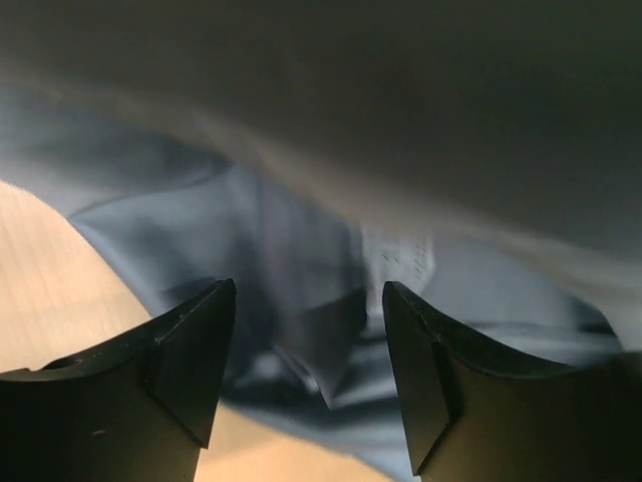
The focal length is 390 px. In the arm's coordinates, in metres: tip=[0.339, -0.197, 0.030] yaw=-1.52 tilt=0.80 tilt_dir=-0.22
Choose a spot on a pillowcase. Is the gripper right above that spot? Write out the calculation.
Pillowcase: at (251, 230)
Going straight down, the gripper lands at: (303, 282)
Error right in the picture ≈ -0.020 m
Error up in the picture ≈ 0.022 m
Picture right, in the arm's axes = (cos(yaw), sin(yaw)) = (cos(-1.52), sin(-1.52)) = (0.051, -0.999)
Picture up, in the arm's axes = (-sin(yaw), cos(yaw)) = (0.999, 0.051)
Move = error right · picture right + error up · picture up = -0.020 · (0.051, -0.999) + 0.022 · (0.999, 0.051) = (0.021, 0.021) m
New position = tip + move = (0.339, -0.197) + (0.021, 0.021) = (0.360, -0.176) m
Distance to move = √(0.021² + 0.021²) = 0.030 m
Lined up (within 0.02 m)? 0.030 ≥ 0.02, so no
